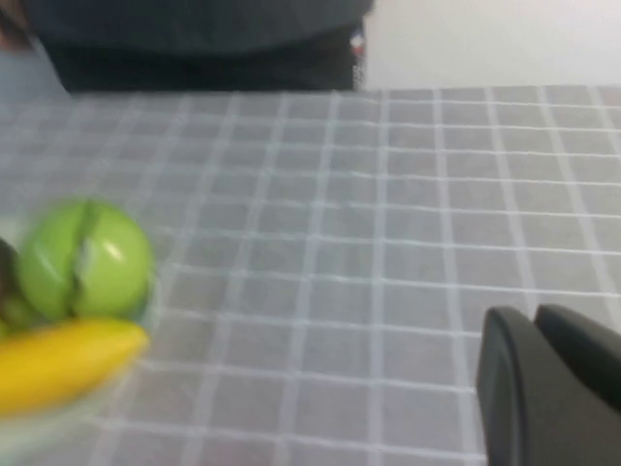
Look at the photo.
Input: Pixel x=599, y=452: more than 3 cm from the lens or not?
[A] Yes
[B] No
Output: [A]
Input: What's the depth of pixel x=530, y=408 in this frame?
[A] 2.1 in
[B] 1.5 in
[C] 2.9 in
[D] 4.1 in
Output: [C]
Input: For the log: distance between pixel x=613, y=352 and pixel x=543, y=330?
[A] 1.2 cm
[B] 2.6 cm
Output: [A]
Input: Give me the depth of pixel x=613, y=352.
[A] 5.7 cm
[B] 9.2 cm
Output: [B]
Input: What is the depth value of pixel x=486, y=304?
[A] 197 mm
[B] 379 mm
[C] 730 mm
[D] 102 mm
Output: [B]
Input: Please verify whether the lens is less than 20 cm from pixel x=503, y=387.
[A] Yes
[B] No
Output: [A]
